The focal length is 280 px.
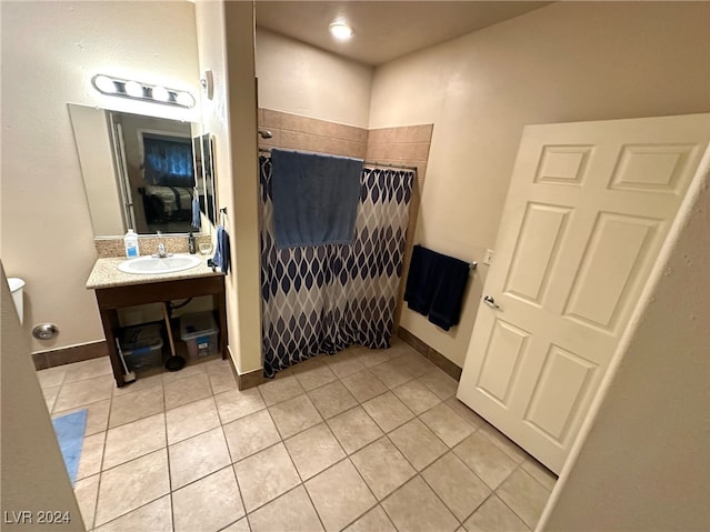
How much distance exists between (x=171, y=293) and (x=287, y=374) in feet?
3.36

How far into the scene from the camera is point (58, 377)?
2.03 metres

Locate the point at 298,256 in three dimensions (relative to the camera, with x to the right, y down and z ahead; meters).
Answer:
(-0.41, -0.07, 2.05)

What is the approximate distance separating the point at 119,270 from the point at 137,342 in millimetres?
567

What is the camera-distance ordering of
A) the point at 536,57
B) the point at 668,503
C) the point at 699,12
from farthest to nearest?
the point at 536,57 → the point at 699,12 → the point at 668,503

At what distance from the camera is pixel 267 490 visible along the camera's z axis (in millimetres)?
1436

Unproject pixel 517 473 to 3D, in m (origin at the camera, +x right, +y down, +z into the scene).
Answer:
(0.94, 1.20, 1.64)

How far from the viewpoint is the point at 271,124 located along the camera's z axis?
2350 mm

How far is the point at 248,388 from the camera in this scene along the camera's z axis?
207cm

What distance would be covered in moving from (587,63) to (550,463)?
7.23 feet

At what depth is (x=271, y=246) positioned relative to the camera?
1.91 metres

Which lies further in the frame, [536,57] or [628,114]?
[536,57]

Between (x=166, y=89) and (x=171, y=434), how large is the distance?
225 cm

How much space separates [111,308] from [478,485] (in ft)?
7.89

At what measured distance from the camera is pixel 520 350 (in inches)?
68.1

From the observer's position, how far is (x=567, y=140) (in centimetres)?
143

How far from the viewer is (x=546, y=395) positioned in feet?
5.38

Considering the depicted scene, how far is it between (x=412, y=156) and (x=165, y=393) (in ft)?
8.59

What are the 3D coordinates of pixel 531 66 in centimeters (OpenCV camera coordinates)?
(105, -118, 168)

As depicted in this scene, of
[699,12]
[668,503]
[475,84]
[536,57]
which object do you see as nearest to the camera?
[668,503]

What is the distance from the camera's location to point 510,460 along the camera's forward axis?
5.63ft

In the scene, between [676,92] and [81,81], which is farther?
[81,81]
